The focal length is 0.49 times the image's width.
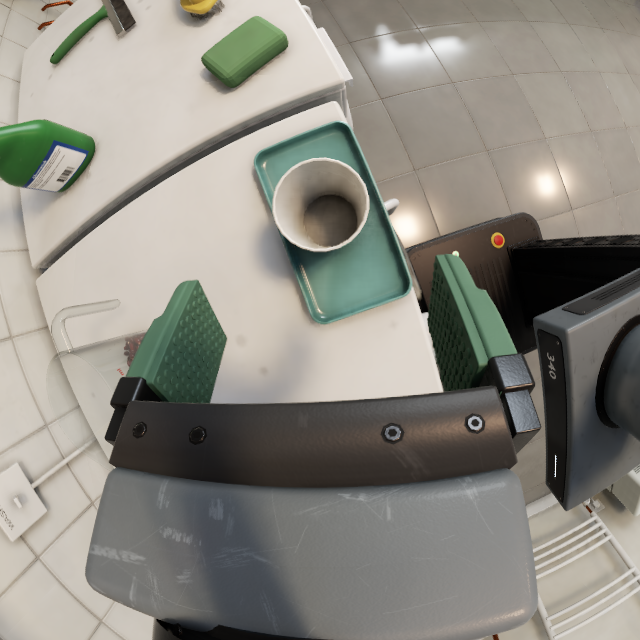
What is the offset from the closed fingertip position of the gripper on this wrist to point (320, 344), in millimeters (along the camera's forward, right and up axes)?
(216, 1, -35)

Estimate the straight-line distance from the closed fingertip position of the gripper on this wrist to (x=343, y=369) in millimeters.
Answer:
229

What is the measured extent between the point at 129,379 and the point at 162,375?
1.1cm

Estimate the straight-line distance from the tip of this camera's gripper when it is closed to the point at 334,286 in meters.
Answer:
0.202

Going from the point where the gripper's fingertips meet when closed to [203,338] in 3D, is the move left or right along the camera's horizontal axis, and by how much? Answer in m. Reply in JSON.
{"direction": "left", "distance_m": 0.048}

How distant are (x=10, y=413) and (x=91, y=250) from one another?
28.3cm

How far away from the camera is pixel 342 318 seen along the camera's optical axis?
321 millimetres

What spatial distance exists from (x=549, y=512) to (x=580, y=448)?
1.511 meters

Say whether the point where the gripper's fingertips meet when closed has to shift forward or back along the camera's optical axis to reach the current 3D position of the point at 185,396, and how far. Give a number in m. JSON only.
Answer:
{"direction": "back", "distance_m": 0.027}

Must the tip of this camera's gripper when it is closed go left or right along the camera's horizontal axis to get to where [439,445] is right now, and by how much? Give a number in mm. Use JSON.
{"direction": "right", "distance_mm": 25}

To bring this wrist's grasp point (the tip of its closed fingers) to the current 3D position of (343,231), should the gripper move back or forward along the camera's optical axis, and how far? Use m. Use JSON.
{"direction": "forward", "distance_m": 0.185}

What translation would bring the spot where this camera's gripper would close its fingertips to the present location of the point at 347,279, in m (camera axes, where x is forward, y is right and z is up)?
(0.196, 0.030, 0.035)

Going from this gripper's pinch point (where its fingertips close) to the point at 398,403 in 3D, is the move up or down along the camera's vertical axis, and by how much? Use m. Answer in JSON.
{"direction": "down", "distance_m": 0.026}

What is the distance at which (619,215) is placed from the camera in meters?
0.960

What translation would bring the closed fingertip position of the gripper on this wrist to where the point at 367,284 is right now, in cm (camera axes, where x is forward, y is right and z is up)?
(19.5, 5.1, 2.9)

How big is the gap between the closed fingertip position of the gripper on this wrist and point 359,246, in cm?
20.5

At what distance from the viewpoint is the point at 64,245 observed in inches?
15.10

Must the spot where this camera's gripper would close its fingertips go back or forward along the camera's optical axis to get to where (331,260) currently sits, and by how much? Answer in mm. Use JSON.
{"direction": "forward", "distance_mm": 195}

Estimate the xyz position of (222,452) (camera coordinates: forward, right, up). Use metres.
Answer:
(0.062, -0.021, -0.029)

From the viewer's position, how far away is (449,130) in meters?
1.015
